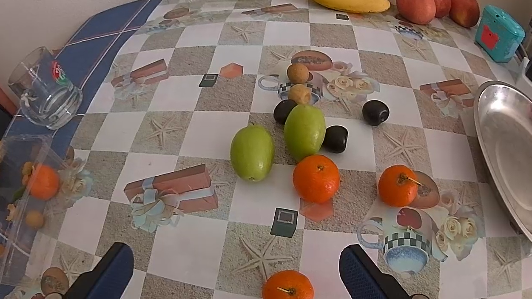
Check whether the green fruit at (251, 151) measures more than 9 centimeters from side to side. No
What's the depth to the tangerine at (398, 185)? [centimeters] 18.3 centimeters
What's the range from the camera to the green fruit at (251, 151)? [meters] 0.217 meters
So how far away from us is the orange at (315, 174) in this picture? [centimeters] 19.9 centimeters
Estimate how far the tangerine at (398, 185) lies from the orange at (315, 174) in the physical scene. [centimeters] 7.3 centimeters
